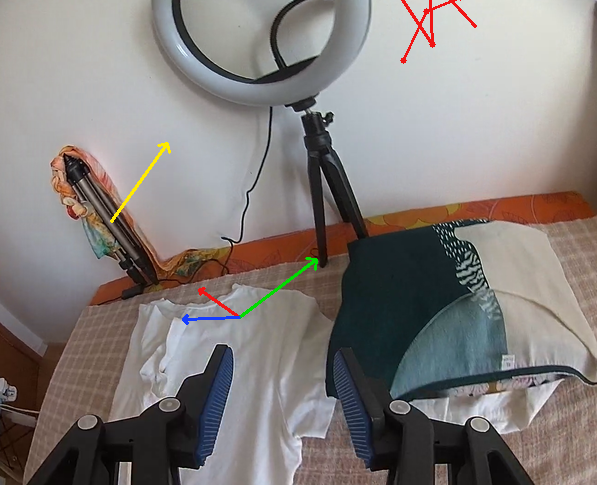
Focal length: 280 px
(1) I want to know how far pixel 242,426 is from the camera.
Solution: 25 centimetres.
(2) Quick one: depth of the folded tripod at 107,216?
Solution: 42 centimetres.
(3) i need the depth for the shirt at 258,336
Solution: 34 centimetres.
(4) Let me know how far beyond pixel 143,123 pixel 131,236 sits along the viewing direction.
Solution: 10 centimetres.
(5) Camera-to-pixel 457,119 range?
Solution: 33 centimetres.
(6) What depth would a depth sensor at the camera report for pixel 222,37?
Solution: 28 centimetres.
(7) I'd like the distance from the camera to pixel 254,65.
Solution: 31 centimetres.
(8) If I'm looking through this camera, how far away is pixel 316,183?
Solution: 34 centimetres.
